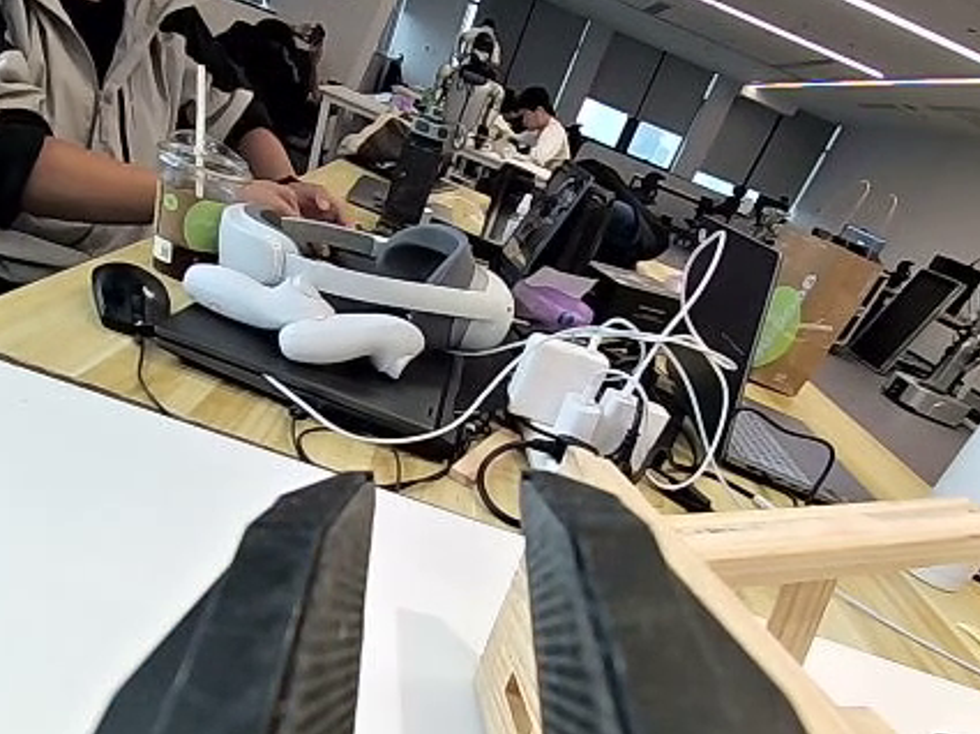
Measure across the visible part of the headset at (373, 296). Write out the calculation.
True size ≈ 32.3 cm
Edge pixels: (185, 276), (513, 312)
Size in the image = √((513 - 185)² + (312 - 276)²) = 330 px
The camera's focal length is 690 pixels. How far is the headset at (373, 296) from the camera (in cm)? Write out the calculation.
Depth = focal length × true size / size in the image = 690 × 32.3 / 330 = 67.5 cm
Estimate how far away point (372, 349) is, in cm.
62.7
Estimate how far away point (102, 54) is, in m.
0.93
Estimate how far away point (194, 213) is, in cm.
74.6
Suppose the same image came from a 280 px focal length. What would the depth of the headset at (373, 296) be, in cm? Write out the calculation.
Depth = focal length × true size / size in the image = 280 × 32.3 / 330 = 27.4 cm
